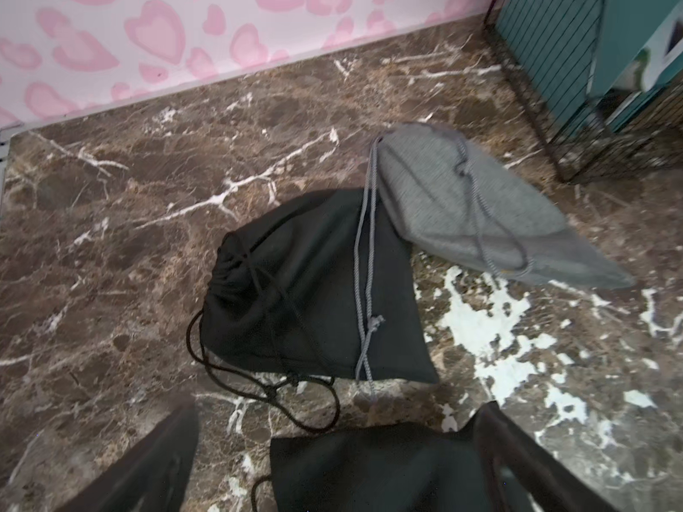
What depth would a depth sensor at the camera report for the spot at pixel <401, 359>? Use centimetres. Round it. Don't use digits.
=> Twenty-two centimetres
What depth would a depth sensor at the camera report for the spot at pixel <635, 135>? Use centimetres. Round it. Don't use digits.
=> Forty centimetres
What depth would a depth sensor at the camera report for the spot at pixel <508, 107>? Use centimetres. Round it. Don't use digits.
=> Forty-two centimetres
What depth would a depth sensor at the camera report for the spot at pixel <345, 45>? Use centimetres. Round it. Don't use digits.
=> Forty-seven centimetres
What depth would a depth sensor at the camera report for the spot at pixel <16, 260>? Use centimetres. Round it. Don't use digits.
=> Thirty-two centimetres
